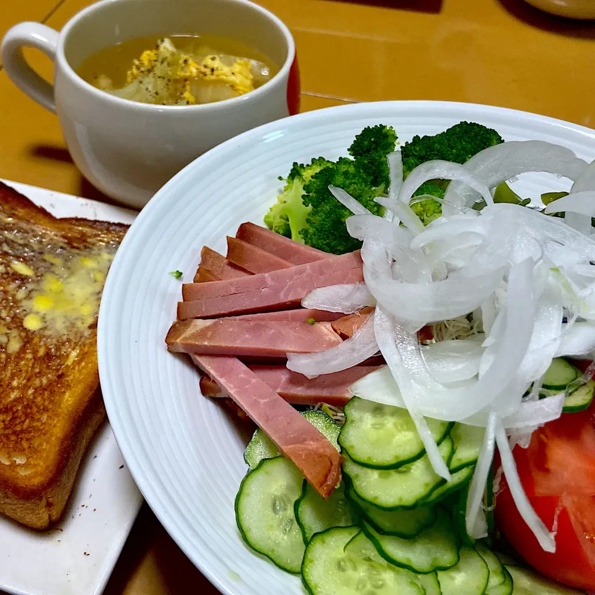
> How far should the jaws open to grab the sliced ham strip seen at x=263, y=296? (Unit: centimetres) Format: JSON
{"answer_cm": 1.3}
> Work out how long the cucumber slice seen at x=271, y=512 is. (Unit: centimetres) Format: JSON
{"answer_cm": 3.6}
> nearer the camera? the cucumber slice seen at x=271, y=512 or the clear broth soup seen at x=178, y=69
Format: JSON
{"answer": "cucumber slice"}
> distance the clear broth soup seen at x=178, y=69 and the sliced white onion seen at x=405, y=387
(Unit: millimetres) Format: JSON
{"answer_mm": 196}
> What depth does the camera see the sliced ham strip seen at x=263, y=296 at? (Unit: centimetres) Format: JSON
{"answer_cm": 32.7}
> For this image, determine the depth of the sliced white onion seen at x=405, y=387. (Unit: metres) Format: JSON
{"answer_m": 0.280}
